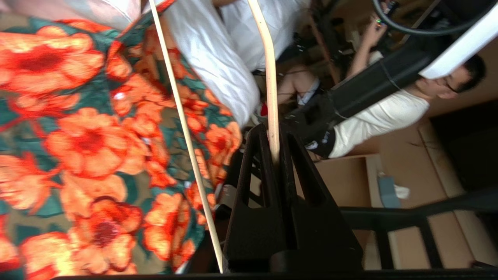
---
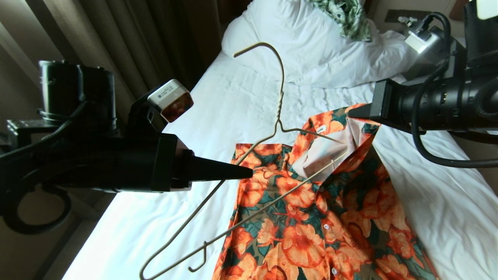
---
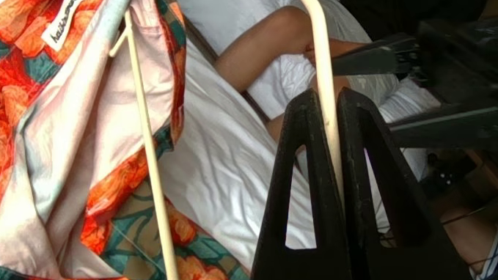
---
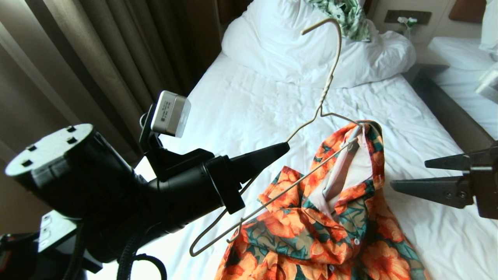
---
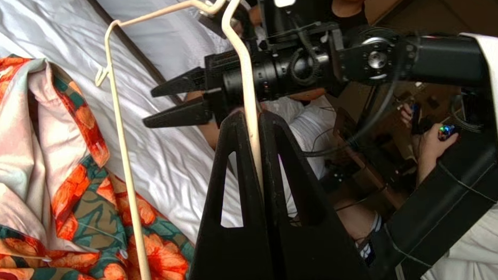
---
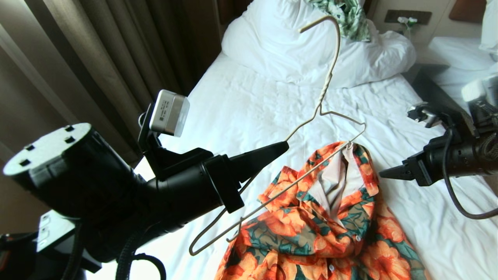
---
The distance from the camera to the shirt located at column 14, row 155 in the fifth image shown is 357 mm.
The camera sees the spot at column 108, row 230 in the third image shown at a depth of 373 mm.
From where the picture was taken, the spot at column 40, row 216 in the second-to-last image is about 352 mm away.
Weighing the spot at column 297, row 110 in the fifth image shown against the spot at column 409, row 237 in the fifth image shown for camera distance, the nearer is the spot at column 409, row 237 in the fifth image shown.
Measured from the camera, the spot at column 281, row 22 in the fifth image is 336 mm away.
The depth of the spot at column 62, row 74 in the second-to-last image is 408 mm.
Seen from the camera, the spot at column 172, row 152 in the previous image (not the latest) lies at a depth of 684 mm.
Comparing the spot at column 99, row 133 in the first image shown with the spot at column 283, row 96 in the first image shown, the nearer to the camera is the spot at column 99, row 133 in the first image shown.
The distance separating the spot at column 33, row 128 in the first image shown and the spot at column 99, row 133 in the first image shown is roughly 76 mm.
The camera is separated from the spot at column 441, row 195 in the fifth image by 422 mm.
